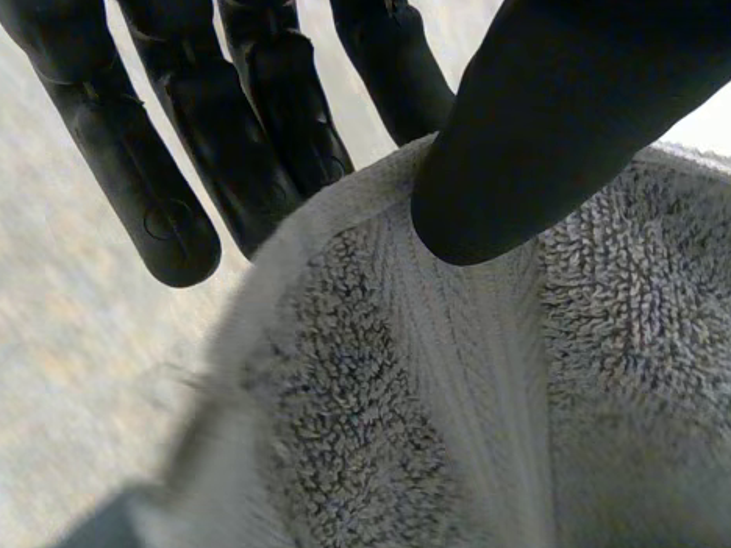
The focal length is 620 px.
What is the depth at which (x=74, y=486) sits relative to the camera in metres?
0.595

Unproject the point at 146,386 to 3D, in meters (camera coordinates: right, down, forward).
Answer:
(-0.223, 0.114, 0.615)

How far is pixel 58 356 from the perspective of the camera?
580mm

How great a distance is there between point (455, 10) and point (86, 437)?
0.618 meters

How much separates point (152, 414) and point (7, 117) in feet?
1.035

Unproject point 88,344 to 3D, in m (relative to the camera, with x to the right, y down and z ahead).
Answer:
(-0.271, 0.069, 0.590)

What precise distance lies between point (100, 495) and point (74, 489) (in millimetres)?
26

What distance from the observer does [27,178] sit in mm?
556

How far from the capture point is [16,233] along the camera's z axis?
556 millimetres

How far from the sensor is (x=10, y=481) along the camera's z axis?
57.2cm

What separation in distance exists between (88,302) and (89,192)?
10.6cm

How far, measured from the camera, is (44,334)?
22.56 inches

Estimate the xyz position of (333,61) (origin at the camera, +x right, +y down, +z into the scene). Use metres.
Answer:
(-0.035, -0.231, 0.665)

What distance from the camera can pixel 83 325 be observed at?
58.6 centimetres

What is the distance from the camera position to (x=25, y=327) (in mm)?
566

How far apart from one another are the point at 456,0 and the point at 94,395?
591mm

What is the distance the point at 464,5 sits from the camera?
0.722 metres
